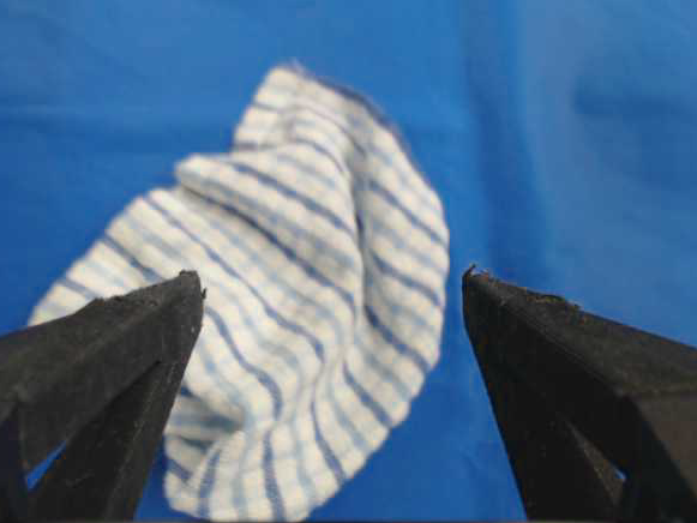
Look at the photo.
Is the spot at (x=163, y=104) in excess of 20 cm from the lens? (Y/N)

Y

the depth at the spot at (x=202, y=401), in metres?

approximately 0.329 m

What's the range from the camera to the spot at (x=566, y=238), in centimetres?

approximately 39.1 cm

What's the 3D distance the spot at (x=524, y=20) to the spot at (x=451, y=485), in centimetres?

approximately 27.3 cm

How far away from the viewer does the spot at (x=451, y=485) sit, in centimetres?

approximately 35.4 cm

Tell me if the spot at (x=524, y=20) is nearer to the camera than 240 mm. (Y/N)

N

